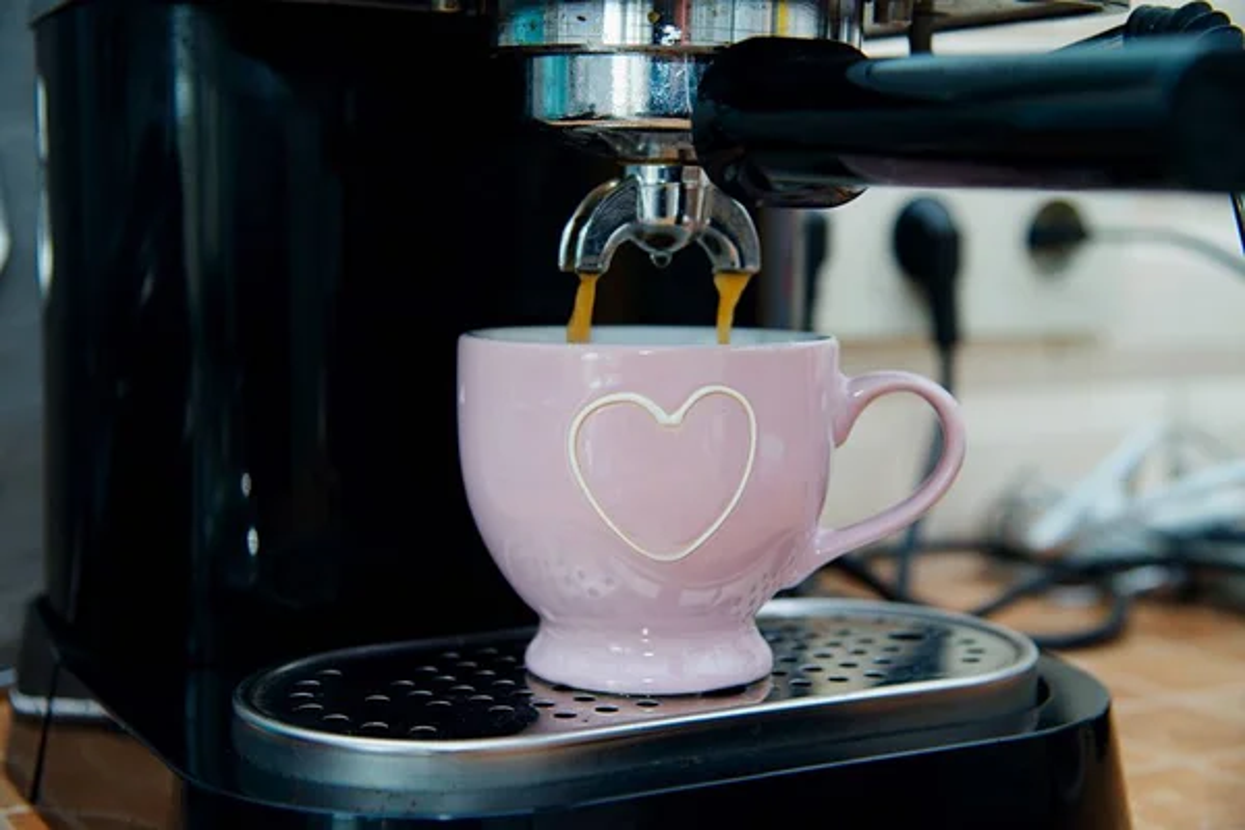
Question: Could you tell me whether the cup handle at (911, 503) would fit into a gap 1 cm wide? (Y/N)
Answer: N

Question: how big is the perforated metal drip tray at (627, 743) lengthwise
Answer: 18.9 cm

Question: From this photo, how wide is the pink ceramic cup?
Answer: 11.5 cm

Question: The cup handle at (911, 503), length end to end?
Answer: 6.0 cm

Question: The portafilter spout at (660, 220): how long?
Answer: 4.5 cm

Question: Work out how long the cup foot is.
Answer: 5.9 cm

